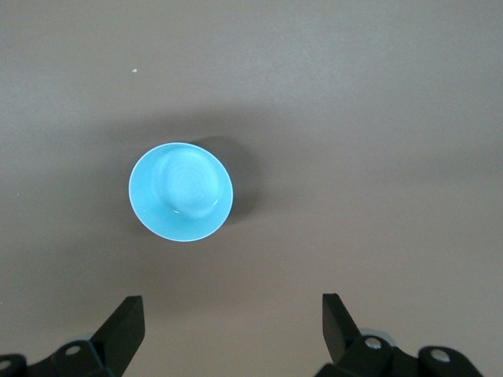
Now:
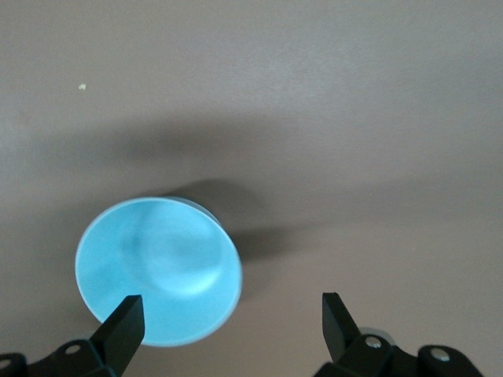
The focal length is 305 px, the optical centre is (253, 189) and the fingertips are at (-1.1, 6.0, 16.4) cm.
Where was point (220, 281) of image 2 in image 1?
[218, 206]
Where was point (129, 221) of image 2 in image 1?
[161, 160]
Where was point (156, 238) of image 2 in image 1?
[178, 174]
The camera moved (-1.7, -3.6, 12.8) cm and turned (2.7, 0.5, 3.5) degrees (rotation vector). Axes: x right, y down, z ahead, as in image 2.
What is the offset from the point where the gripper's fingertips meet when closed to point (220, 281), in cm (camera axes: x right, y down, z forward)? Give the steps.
Match in image 1: (218, 206)
Lens distortion: small
With the camera's turn undone = (218, 206) rotated by (-2.7, -0.5, -3.5) degrees = (217, 223)
Parallax in y = 223 - 281 = -58 px
Pixels from centre = 223 - 189 = 34 px
Depth = (focal length * move down - pixels from centre * move ahead) / parallax = (305 * (-3.6) - 34 * 12.8) / (-58) = (-1098 - 435.2) / (-58) = -1533.2 / (-58) = 26.4 cm
Right of the camera = (x - centre x) * depth / focal length = (220 - 253) * 26.4 / 305 = -2.9 cm
Down from the camera = (y - centre y) * depth / focal length = (281 - 189) * 26.4 / 305 = 8.0 cm
Offset = (right, down, depth) - fingertips = (-2.9, 8.0, 26.4) - (-1.1, 6.0, 16.4) = (-1.8, 2.0, 10.0) cm
Between the fingers? no
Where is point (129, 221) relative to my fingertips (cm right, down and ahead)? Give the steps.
Match in image 1: (161, 160)
Lens distortion: small
With the camera's turn undone = (161, 160) rotated by (-2.7, -0.5, -3.5) degrees = (157, 180)
Parallax in y = 180 - 221 = -41 px
Pixels from centre = 180 - 189 = -9 px
Depth = (focal length * move down - pixels from centre * move ahead) / parallax = (305 * (-3.6) - (-9) * 12.8) / (-41) = (-1098 - (-115.2)) / (-41) = -982.8 / (-41) = 24.0 cm
Right of the camera = (x - centre x) * depth / focal length = (129 - 253) * 24.0 / 305 = -9.8 cm
Down from the camera = (y - centre y) * depth / focal length = (221 - 189) * 24.0 / 305 = 2.5 cm
Offset = (right, down, depth) - fingertips = (-9.8, 2.5, 24.0) - (-1.1, 6.0, 16.4) = (-8.7, -3.5, 7.6) cm
Between the fingers? no
